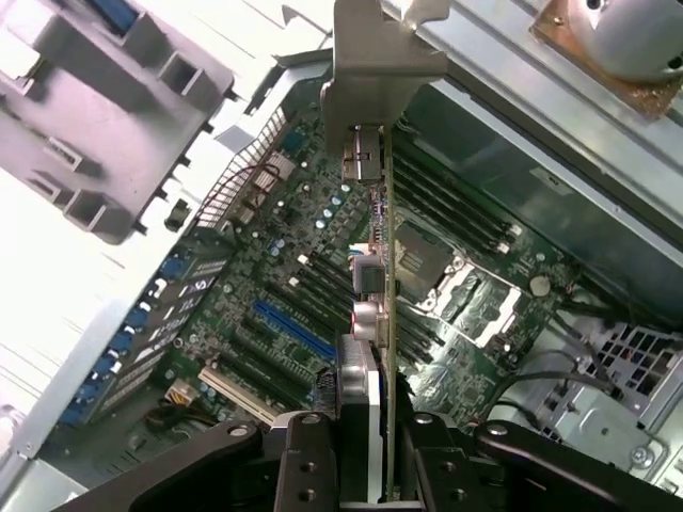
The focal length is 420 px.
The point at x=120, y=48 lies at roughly 399 mm from the camera.
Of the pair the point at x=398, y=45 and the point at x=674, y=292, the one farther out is the point at x=674, y=292.
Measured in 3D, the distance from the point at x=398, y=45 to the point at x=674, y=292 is 328 mm.
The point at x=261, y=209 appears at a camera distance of 394 mm.
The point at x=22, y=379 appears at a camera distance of 420 mm.
